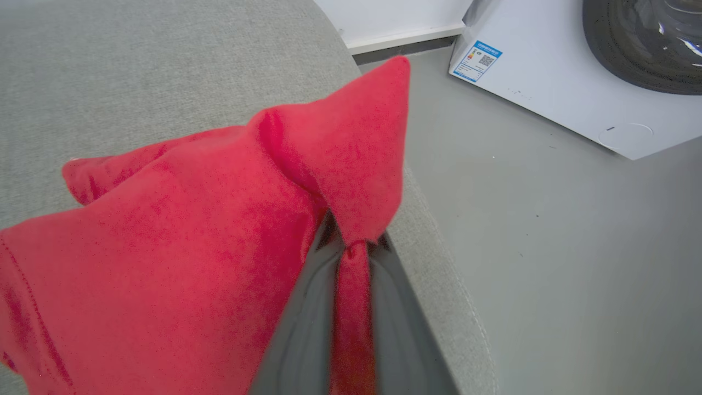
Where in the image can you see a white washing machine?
[576,76]

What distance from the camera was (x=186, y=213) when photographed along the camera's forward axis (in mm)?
134

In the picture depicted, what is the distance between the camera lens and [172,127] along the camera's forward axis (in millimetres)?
196

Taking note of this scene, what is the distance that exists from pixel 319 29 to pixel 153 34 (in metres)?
0.149

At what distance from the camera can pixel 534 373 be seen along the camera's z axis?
49.0 centimetres

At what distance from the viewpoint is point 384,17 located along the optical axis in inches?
23.10

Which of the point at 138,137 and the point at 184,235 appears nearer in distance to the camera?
the point at 184,235

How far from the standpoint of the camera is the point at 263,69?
0.766ft

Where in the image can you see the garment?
[220, 230]

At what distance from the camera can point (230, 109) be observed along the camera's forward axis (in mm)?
211

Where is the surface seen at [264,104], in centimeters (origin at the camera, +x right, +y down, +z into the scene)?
(-7.0, -7.3, 21.9)

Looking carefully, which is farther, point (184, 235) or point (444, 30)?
point (444, 30)

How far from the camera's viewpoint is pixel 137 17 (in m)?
0.231

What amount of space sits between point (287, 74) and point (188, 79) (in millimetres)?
79

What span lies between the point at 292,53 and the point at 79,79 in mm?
169

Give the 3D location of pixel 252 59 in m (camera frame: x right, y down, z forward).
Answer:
(-0.087, -0.119, 0.235)

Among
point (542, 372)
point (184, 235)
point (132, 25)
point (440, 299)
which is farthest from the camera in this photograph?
point (542, 372)

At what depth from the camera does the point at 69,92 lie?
0.625ft

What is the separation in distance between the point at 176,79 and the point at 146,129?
0.050 meters
